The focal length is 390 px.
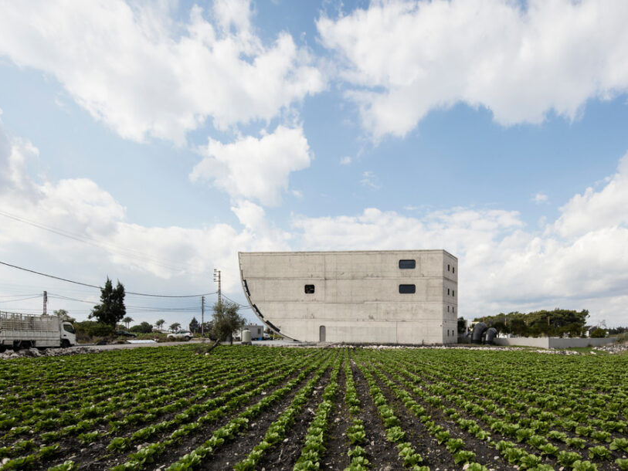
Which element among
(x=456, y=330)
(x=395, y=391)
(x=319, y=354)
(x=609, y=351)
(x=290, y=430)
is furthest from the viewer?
(x=456, y=330)

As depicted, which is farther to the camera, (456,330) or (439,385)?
(456,330)

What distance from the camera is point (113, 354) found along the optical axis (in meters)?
33.9

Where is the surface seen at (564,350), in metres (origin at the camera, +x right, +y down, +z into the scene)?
(32.98, 15.25, 49.90)

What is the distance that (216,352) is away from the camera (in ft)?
124

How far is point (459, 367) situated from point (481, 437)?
645 inches

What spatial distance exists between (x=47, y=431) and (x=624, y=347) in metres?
67.2

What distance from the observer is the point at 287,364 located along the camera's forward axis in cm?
2700

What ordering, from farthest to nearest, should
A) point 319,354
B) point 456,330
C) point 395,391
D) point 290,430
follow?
point 456,330
point 319,354
point 395,391
point 290,430

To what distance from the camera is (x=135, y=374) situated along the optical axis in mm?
21433

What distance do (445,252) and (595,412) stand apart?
4572 cm

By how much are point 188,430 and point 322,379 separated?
10972 mm

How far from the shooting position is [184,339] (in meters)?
78.8

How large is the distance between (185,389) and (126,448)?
22.3ft

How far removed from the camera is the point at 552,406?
13.1 m

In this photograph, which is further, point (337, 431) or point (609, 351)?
point (609, 351)

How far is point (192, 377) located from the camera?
64.2 feet

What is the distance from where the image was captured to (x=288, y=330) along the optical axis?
190ft

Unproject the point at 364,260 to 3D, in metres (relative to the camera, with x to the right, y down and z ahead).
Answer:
(7.52, 3.90, 57.40)

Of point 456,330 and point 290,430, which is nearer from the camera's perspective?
point 290,430

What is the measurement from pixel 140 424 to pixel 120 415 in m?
1.34

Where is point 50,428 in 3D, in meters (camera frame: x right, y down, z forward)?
(-7.49, 5.52, 11.27)

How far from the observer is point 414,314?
55.4 meters
